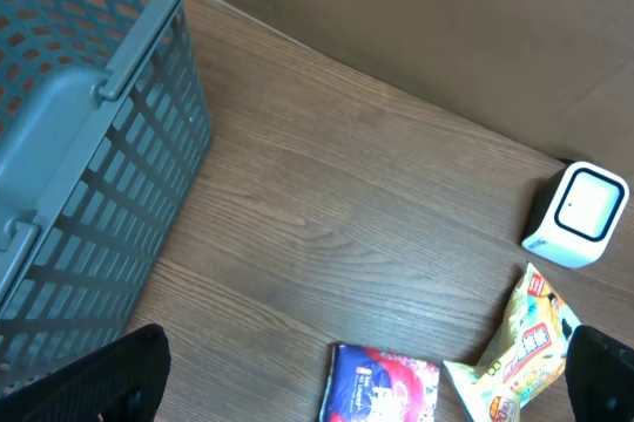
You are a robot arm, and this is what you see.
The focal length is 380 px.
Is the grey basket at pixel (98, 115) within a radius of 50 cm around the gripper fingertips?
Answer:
Yes.
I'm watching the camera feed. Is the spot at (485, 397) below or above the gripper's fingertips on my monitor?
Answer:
Below.
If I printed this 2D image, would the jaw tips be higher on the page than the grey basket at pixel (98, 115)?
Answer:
No.
